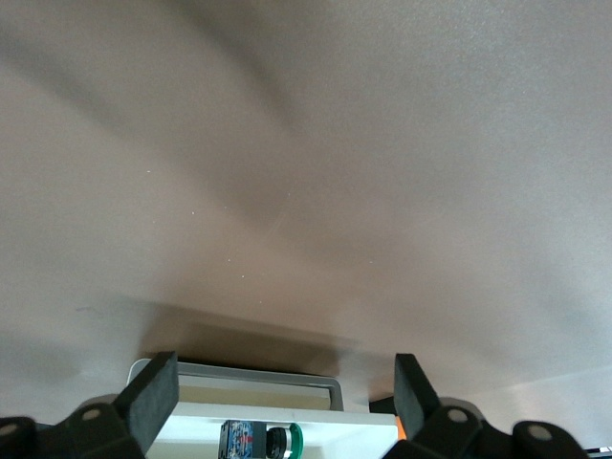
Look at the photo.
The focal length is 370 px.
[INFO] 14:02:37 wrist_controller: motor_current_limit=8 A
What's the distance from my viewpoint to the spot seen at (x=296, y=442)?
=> 40.9 cm
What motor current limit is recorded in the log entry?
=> 8 A
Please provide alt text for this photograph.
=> Two black gripper jaws frame a white object holding small items, set against a broad, pale, softly shadowed surface.
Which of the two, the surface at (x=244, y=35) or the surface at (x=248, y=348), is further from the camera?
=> the surface at (x=248, y=348)
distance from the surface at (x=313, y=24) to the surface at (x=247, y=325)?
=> 31.0 cm
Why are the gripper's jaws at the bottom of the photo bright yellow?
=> The gripper's jaws are black, not bright yellow.
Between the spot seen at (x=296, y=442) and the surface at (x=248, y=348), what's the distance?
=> 11.7 cm
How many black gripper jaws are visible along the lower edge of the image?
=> Two jaws
